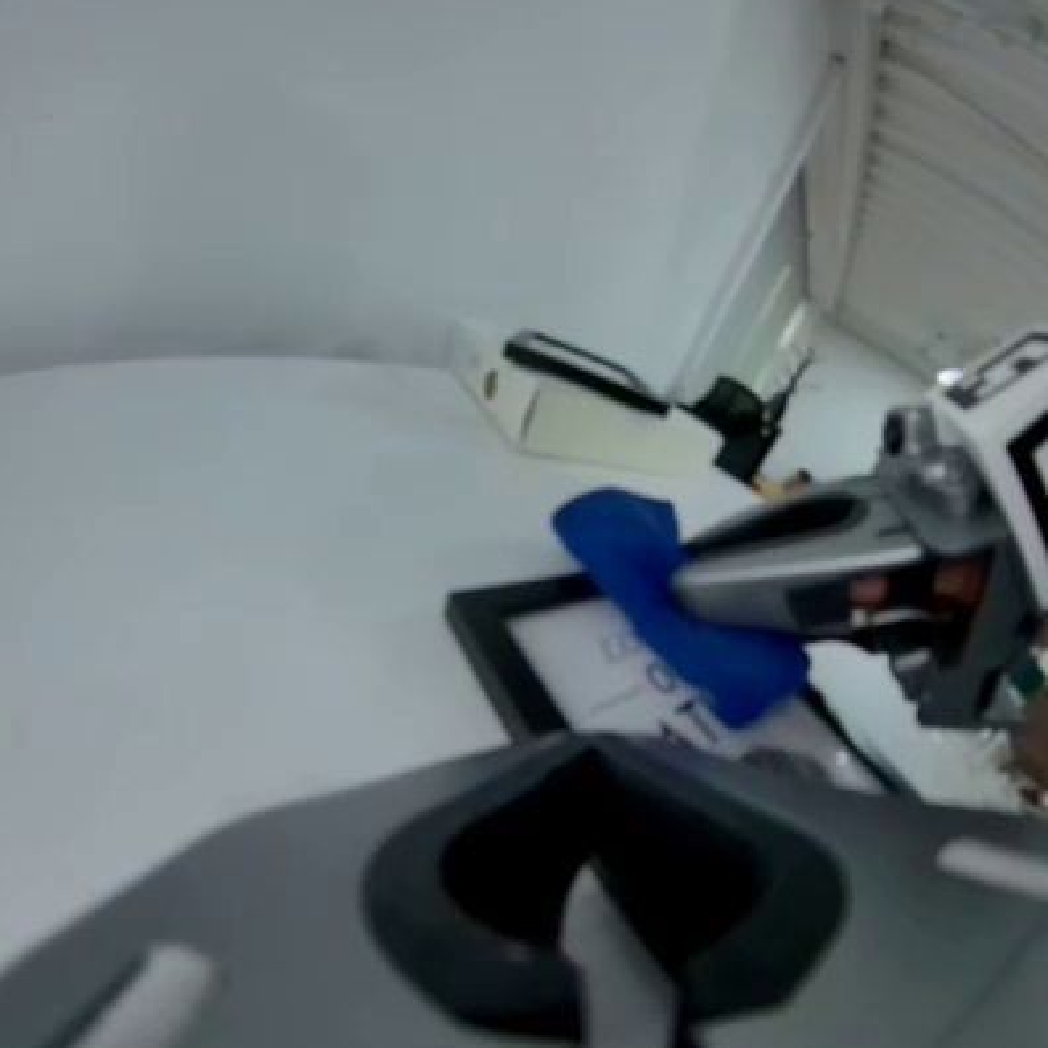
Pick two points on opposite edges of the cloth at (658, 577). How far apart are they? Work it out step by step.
Physical size ~ 13.4 cm
Opposite edges: (580, 496), (780, 704)
Size in the image = sqrt((780 - 580)**2 + (704 - 496)**2) = 289 px
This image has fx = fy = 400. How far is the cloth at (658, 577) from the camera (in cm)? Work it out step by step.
Depth = focal length * physical size / size in the image = 400 * 13.4 / 289 = 18.5 cm
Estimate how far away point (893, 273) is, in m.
2.526
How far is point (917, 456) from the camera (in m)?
0.135
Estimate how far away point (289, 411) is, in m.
0.237
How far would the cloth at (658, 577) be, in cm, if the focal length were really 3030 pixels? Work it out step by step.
Depth = focal length * physical size / size in the image = 3030 * 13.4 / 289 = 140.5 cm
